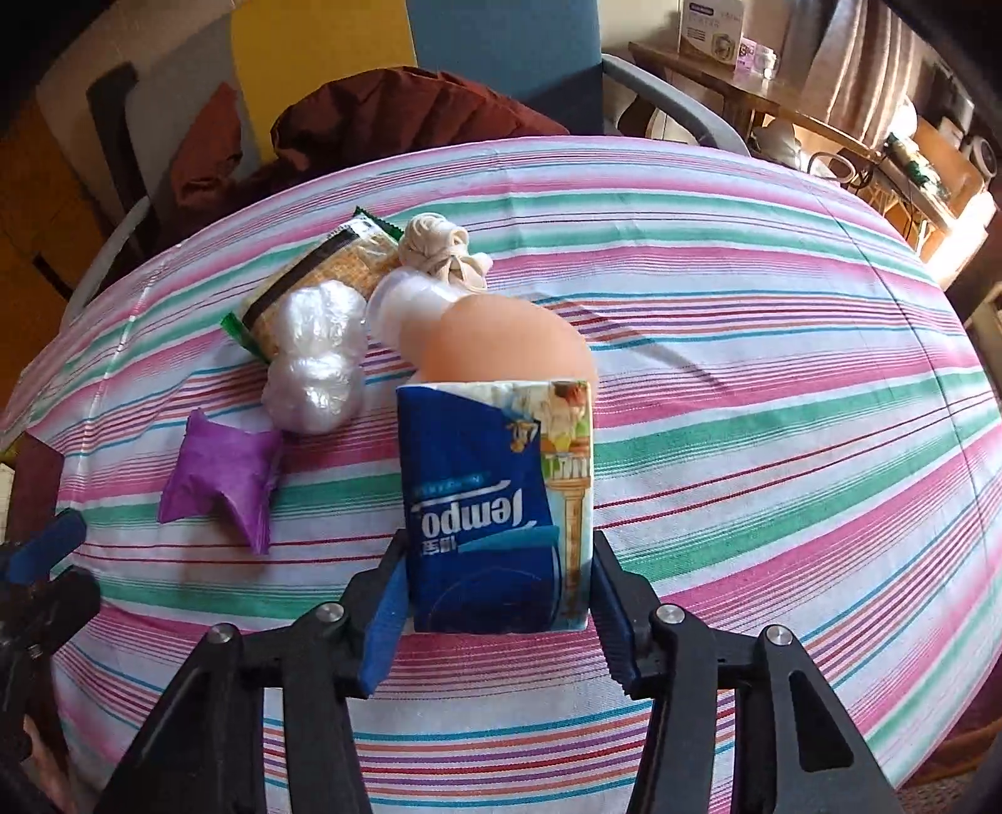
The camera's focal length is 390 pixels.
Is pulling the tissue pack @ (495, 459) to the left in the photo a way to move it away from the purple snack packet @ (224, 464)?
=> No.
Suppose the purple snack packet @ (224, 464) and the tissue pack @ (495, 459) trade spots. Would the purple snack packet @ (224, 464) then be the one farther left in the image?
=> No.
